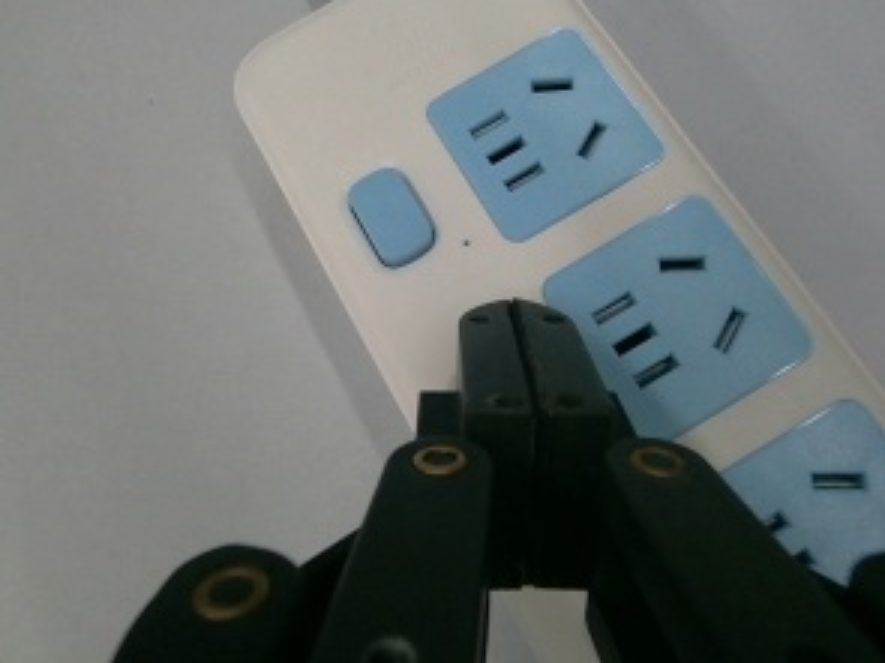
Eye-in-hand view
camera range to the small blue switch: 0.120m
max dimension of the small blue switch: 0.019m
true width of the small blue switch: 0.012m
